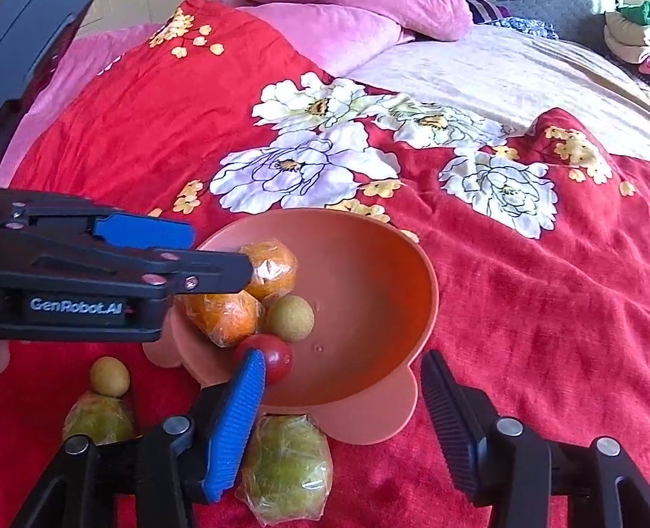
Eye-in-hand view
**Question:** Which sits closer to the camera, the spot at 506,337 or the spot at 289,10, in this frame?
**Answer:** The spot at 506,337

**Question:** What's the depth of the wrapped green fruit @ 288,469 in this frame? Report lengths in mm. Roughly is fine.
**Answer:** About 123mm

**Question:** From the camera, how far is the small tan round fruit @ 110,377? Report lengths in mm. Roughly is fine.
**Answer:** About 172mm

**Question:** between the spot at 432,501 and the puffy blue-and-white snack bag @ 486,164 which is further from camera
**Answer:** Not visible

